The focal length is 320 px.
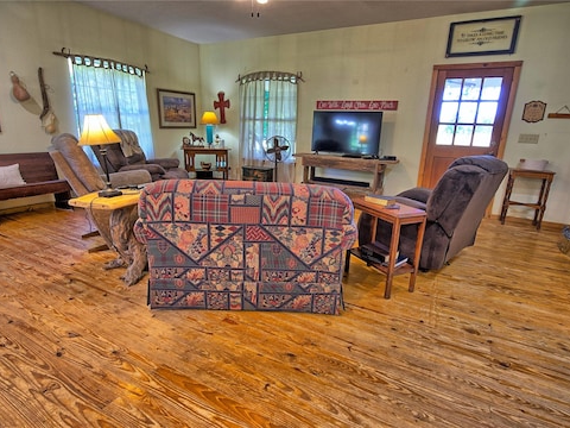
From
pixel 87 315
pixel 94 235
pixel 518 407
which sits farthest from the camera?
pixel 94 235

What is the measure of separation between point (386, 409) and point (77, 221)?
3.79m

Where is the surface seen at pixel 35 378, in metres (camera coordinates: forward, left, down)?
(1.48, 1.15, 0.76)

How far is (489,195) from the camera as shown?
8.37ft

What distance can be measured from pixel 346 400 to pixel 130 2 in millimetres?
4962

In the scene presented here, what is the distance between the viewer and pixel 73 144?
254cm

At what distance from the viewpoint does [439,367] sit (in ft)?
5.19

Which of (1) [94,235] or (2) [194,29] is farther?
(2) [194,29]

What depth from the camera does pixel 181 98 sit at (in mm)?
5866

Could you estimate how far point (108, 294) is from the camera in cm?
221

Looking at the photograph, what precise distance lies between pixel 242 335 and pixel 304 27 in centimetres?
464

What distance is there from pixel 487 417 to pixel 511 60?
421 centimetres

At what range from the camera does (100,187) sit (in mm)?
2699

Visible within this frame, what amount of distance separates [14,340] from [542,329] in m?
3.02

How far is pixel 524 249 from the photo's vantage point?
3.20 meters

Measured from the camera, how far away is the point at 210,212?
5.69 feet

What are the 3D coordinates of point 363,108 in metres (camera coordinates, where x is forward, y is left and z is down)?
(4.82, -1.21, -1.61)

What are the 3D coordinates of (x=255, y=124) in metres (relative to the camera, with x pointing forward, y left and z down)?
(5.74, 0.52, -1.62)

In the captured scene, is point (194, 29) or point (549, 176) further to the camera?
point (194, 29)

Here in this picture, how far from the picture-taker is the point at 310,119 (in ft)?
17.4

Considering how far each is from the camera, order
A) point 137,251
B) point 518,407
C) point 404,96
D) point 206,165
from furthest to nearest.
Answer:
point 206,165 > point 404,96 > point 137,251 > point 518,407

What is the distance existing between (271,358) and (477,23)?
15.1 feet

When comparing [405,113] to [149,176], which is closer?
[149,176]
